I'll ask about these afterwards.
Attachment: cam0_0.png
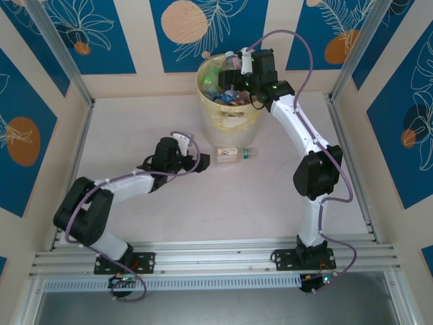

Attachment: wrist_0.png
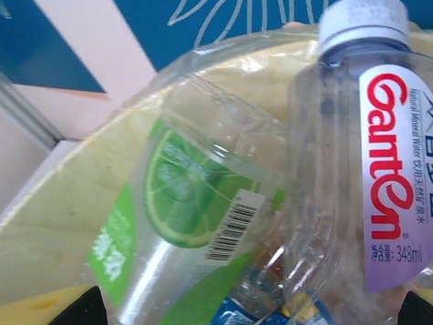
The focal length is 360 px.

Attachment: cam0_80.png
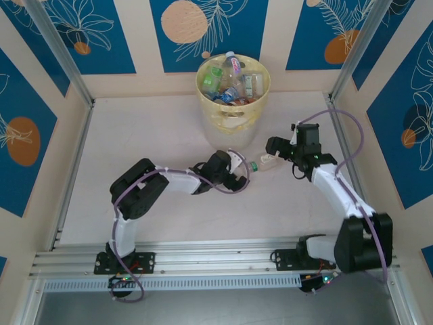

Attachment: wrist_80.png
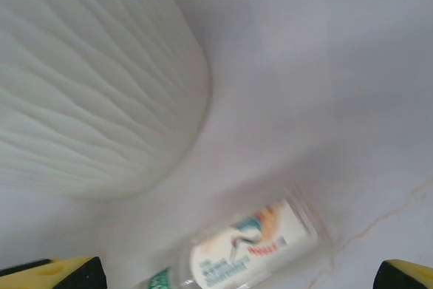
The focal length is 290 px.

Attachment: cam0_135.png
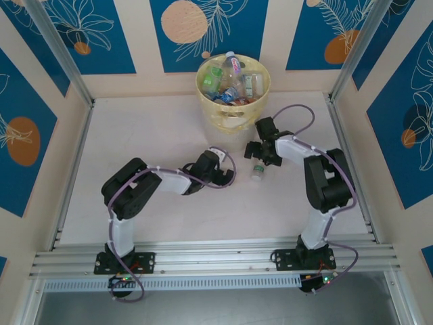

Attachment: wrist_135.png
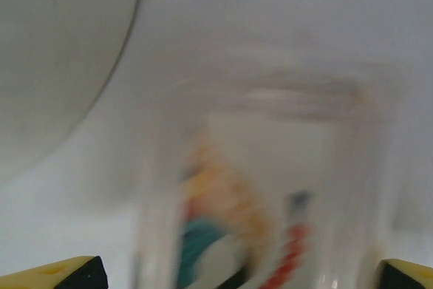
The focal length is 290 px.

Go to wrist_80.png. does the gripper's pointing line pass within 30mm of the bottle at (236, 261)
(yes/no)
No.
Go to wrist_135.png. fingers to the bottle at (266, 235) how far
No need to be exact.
About 23mm.
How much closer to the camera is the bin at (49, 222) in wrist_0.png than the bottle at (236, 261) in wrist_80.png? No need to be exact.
25mm.
